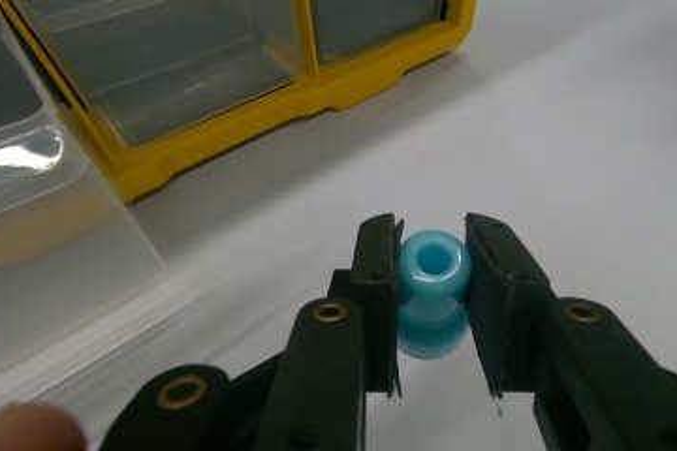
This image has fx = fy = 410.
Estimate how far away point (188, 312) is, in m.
0.180
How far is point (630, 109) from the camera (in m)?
0.281
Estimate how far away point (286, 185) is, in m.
0.229
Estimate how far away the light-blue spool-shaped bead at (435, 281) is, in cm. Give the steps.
Actual size ~ 3.0 cm
Opposite edges: (435, 232), (435, 357)
Size in the image = 357 - 232 = 125 px
Depth = focal length * actual size / size in the image = 410 * 3.0 / 125 = 9.8 cm
